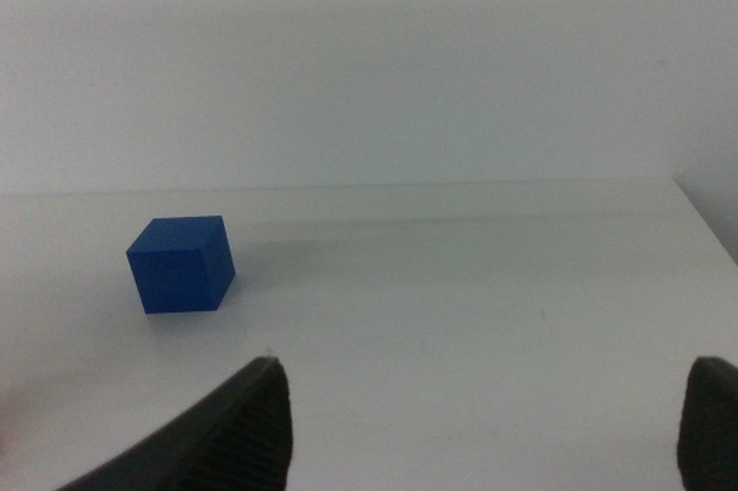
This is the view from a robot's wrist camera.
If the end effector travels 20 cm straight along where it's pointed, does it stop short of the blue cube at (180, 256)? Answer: yes
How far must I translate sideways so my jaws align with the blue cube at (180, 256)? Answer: left by 188 mm
